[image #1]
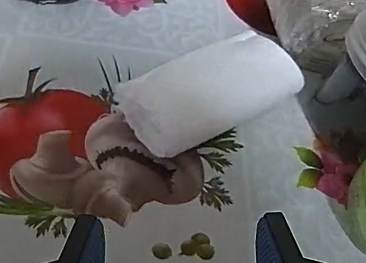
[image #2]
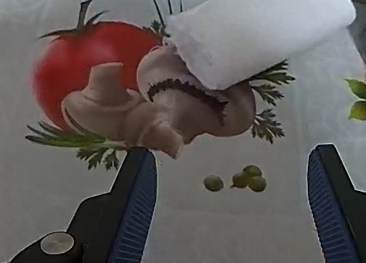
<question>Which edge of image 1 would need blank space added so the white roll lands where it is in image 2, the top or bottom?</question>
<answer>bottom</answer>
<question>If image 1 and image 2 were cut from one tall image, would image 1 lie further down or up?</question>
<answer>up</answer>
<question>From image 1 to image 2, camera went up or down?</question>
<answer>down</answer>
